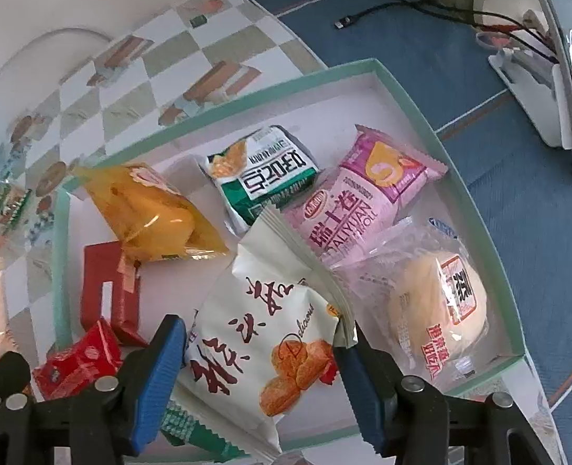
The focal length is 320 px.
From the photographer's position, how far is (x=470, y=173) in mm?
208

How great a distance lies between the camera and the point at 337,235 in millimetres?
169

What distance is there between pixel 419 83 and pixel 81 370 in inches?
13.07

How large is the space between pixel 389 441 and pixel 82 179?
239mm

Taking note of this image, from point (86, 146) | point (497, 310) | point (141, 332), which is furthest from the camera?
point (86, 146)

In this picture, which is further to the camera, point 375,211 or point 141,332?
point 141,332

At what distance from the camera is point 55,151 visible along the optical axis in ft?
0.988

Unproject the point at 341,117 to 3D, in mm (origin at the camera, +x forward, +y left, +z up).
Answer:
(236, -44, 88)

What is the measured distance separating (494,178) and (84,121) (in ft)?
1.353

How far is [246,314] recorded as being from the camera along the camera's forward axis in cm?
10.8

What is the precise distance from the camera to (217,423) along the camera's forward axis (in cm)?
9.5

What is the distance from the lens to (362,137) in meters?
0.195

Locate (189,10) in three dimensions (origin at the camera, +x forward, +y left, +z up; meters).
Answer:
(0.339, 0.120, 0.295)

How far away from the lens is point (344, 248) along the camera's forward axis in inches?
6.57

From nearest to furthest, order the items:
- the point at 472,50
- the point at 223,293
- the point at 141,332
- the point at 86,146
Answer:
the point at 223,293, the point at 141,332, the point at 472,50, the point at 86,146

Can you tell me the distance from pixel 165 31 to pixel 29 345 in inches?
15.60

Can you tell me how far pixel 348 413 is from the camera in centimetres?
16.8

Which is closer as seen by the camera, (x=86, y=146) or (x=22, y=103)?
(x=86, y=146)

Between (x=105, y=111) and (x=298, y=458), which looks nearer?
(x=298, y=458)

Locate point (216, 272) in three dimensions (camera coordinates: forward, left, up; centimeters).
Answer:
(21.1, 4.6, -2.7)

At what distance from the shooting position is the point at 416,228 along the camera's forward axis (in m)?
0.164

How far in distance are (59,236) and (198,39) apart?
26.1cm

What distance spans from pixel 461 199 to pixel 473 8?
26.1cm
